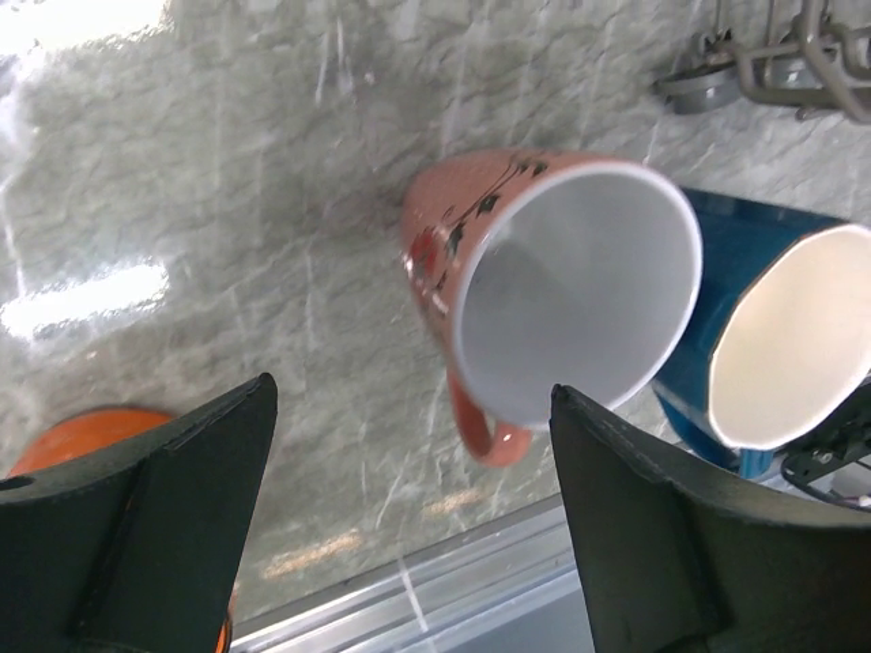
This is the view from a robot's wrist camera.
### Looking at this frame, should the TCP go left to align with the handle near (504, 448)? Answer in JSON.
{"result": false}

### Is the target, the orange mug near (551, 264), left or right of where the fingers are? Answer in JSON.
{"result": "right"}

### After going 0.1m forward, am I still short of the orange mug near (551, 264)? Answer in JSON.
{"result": false}

